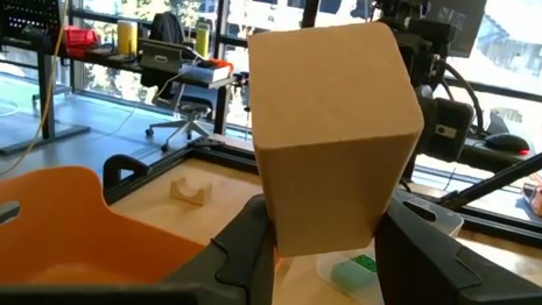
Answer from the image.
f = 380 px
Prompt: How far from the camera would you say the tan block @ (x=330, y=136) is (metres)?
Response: 0.058 m.

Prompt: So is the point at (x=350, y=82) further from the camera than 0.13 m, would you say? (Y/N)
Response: N.

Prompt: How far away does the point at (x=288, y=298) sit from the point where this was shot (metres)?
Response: 0.450 m.

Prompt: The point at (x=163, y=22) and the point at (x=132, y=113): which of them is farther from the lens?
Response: The point at (x=132, y=113).

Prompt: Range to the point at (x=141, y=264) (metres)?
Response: 0.425 m.

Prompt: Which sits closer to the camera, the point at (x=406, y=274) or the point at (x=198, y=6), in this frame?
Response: The point at (x=406, y=274).

